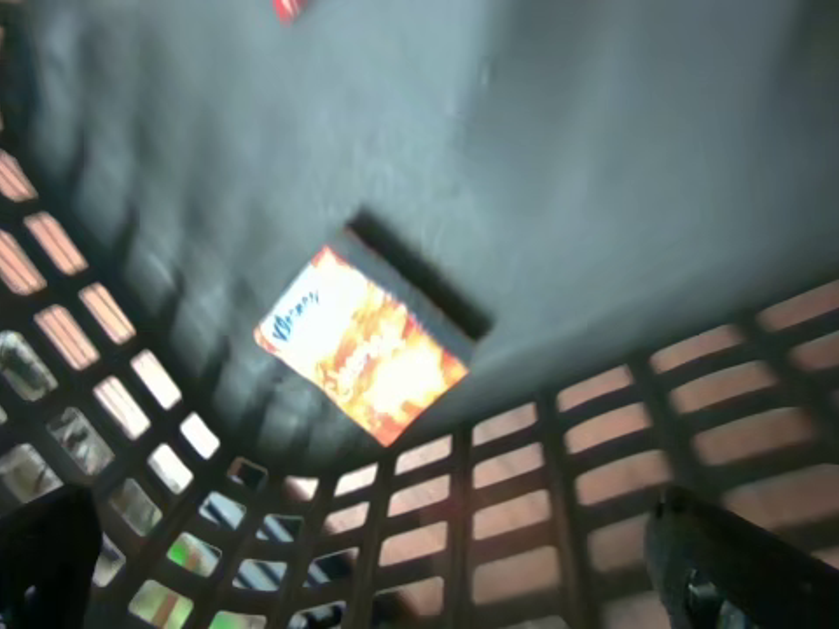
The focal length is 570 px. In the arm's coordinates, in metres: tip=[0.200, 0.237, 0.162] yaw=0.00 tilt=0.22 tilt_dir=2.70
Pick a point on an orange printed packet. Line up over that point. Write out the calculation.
Orange printed packet: at (364, 343)
Where the gripper would land: (437, 277)
Offset right in the picture: about -0.025 m
Offset up in the picture: about -0.021 m
Picture right, in the arm's axes = (cos(yaw), sin(yaw)) = (cos(0.00), sin(0.00)) = (1.000, 0.000)
Picture up, in the arm's axes = (-sin(yaw), cos(yaw)) = (0.000, 1.000)
Move = offset right * picture right + offset up * picture up = -0.025 * (1.000, 0.000) + (-0.021) * (0.000, 1.000) = (-0.025, -0.021) m
Target = tip + move = (0.200, 0.237) + (-0.025, -0.021) = (0.175, 0.216) m
Length of the move = sqrt((-0.025)^2 + (-0.021)^2) = 0.033 m
Already lined up (within 0.02 m)? 0.033 >= 0.02, so no
